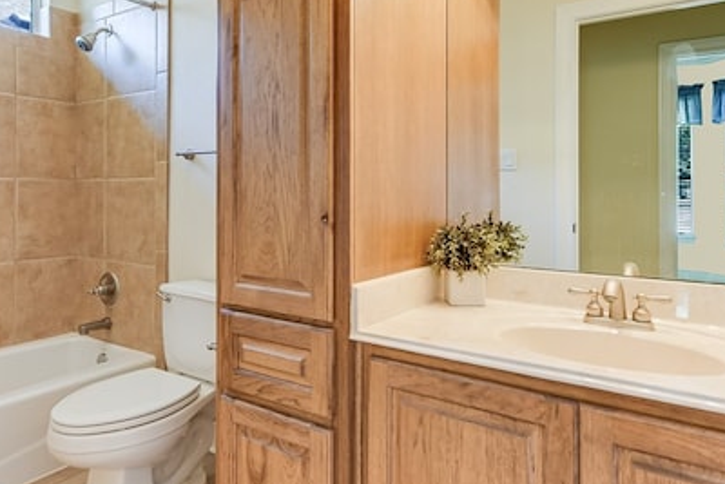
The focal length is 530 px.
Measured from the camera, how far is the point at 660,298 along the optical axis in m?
1.46

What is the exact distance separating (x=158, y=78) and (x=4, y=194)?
3.19 ft

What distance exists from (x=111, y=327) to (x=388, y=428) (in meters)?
1.95

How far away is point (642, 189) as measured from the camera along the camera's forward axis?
5.09 ft

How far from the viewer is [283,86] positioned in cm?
136

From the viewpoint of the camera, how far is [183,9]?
2.28 m

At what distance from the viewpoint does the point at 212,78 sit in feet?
7.32

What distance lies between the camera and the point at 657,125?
151 cm

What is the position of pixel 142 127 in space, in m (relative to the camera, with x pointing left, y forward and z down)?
(1.07, 2.51, -0.56)

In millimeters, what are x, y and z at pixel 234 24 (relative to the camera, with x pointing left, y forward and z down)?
(360, 1432, -614)

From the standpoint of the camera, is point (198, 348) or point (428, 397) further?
point (198, 348)

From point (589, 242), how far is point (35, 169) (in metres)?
2.59

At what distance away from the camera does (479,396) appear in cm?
118

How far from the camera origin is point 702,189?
1.47 metres

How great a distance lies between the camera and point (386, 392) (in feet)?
4.31

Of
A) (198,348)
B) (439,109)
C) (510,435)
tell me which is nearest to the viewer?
(510,435)

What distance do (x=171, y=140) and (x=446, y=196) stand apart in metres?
1.38

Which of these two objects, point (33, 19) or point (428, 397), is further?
point (33, 19)

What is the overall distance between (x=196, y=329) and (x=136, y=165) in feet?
3.03

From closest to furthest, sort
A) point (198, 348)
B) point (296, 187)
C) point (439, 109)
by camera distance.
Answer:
point (296, 187) < point (439, 109) < point (198, 348)

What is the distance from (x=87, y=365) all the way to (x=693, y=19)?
9.67ft

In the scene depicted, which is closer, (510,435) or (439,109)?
(510,435)

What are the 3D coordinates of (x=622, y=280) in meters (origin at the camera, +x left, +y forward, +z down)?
(-0.72, 1.52, 0.10)
